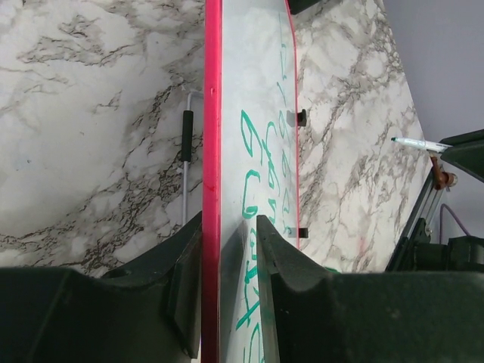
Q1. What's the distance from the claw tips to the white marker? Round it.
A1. 24 centimetres

